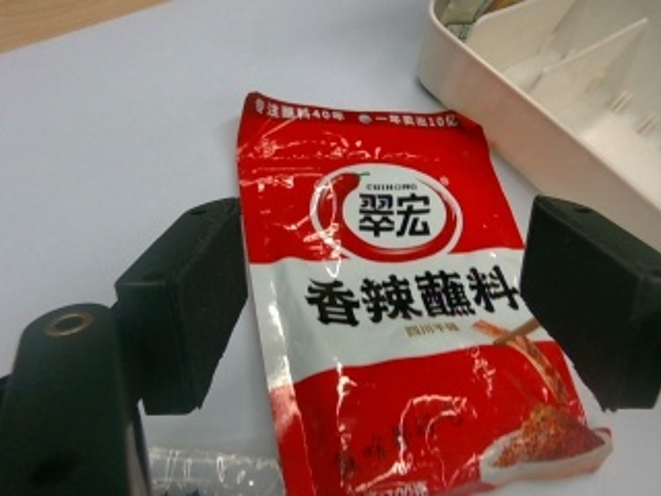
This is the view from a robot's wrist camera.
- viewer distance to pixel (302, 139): 0.252m
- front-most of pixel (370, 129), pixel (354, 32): pixel (370, 129)
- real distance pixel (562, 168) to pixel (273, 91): 0.176m
